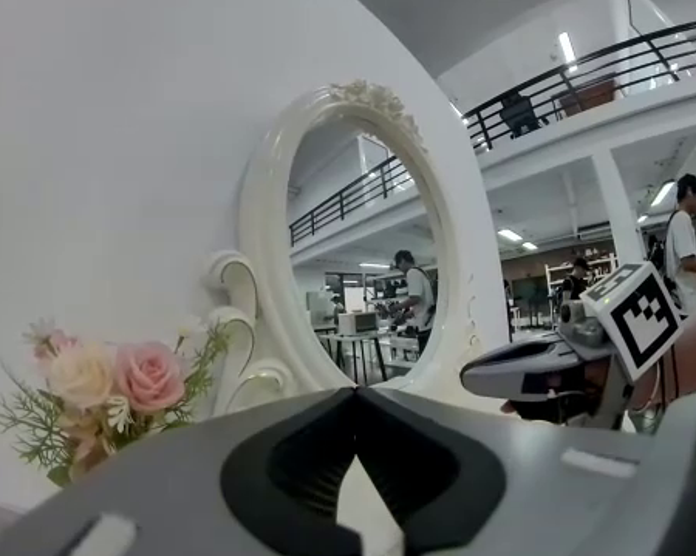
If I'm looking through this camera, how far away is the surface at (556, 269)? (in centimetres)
404.2 cm
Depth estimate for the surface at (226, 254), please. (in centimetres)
24.1 cm
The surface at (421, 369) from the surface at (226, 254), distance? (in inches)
17.0 in
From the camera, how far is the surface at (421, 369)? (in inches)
18.5 in
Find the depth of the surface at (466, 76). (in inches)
123.5 in
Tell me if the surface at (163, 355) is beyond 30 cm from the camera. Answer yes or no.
no
